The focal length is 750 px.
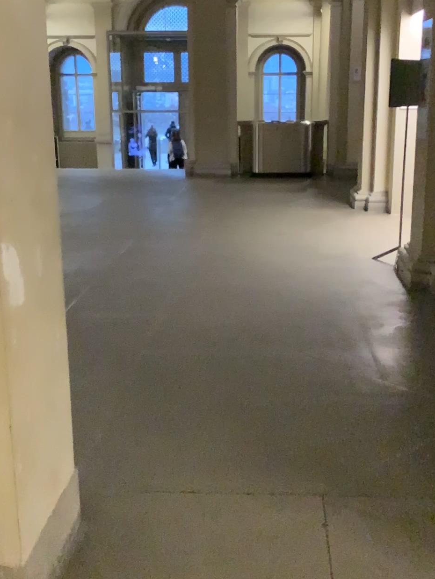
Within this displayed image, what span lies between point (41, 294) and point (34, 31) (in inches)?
31.9

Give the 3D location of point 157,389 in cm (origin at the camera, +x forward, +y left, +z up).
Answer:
(403, 32, -53)

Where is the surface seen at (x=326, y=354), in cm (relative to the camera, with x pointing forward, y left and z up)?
(450, -65, -39)

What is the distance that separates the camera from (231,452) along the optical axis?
3.34 metres

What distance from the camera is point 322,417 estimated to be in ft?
12.0

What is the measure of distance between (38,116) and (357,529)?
182 cm

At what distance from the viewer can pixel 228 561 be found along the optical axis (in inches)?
101

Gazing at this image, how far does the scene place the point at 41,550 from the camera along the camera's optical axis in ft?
7.52

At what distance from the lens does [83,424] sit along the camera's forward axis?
142 inches

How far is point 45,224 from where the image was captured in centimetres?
237

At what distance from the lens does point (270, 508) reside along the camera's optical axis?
290 cm

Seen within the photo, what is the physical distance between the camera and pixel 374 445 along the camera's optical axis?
3361mm

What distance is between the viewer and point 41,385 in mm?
2337

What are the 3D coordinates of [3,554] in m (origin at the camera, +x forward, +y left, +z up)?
(2.22, 0.62, -0.77)
